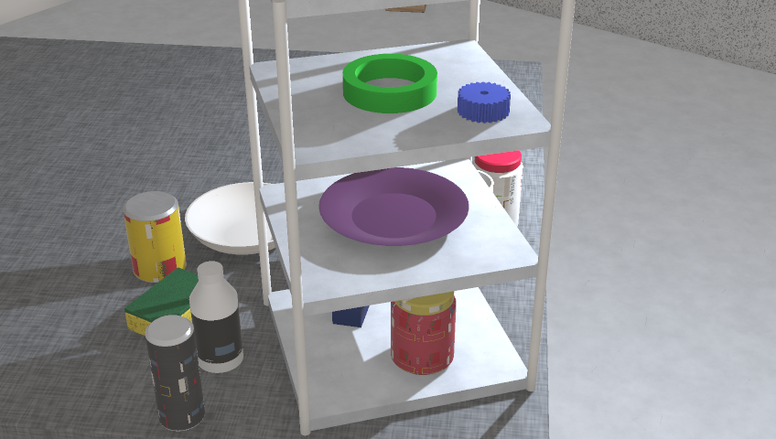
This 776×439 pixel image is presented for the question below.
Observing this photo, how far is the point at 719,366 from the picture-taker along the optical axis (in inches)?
93.17

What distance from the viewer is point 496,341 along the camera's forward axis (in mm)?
1274

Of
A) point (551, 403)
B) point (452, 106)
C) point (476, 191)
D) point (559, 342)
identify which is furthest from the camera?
point (559, 342)

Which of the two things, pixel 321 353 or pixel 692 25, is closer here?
pixel 321 353

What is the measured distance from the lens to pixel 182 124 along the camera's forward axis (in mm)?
1817

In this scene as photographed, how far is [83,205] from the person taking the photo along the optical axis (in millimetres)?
1585

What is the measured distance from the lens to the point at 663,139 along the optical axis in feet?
10.89

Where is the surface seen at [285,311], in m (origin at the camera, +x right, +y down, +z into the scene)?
(-0.135, 0.121, 1.327)

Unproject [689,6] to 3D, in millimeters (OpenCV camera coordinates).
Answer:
(1145, -808, 3844)

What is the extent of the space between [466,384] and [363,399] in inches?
4.89

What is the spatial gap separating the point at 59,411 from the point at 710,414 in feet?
5.00

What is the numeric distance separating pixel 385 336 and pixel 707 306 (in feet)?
4.96

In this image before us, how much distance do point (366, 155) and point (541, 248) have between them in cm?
24.3

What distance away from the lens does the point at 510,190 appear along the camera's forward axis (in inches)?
57.65

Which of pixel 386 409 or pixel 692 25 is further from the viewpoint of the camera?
pixel 692 25

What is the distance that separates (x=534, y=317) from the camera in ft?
3.82

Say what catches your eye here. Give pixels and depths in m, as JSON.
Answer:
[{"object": "gear", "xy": [483, 102], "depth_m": 1.043}, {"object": "plate", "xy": [393, 207], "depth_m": 1.221}]

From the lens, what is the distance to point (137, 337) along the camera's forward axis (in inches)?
51.58
